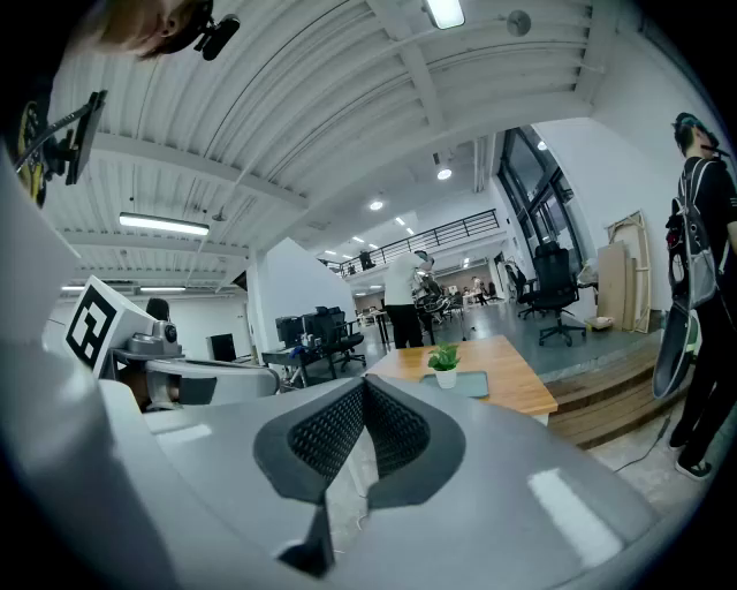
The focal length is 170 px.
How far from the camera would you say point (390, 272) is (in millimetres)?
1948

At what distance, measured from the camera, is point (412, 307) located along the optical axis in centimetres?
186.1

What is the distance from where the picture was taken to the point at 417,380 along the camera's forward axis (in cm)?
87.8

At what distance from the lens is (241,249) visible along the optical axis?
3.015 m

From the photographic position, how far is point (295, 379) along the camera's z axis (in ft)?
6.339
